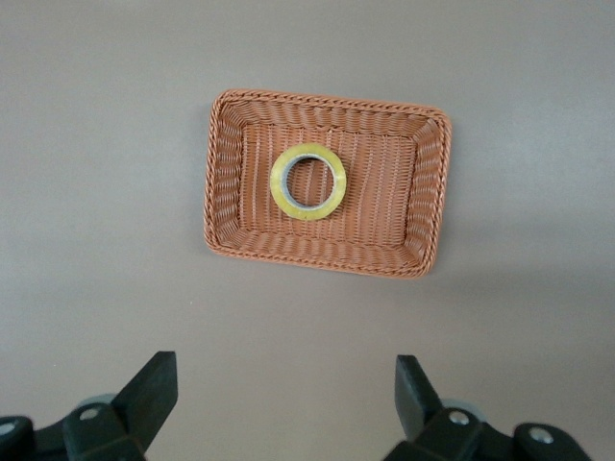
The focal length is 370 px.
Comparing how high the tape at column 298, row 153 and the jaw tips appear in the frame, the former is higher.
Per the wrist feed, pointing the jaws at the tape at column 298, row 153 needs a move up.
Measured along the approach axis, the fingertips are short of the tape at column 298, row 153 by 39.9 cm.
